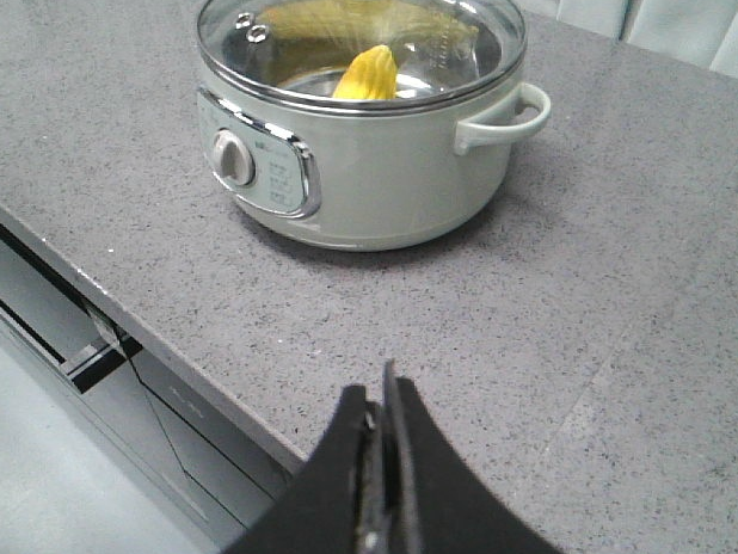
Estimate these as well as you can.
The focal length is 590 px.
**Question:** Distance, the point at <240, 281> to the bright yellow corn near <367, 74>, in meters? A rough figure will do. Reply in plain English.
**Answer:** They're about 0.20 m apart.

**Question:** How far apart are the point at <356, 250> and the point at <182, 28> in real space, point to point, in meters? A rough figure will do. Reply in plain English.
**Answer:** My estimate is 0.46 m.

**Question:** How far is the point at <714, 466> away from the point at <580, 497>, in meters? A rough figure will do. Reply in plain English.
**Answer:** It comes to 0.08 m.

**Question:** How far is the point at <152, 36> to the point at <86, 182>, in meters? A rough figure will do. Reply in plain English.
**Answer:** Straight line: 0.28 m.

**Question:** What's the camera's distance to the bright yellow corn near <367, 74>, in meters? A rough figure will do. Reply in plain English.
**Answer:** It's 0.48 m away.

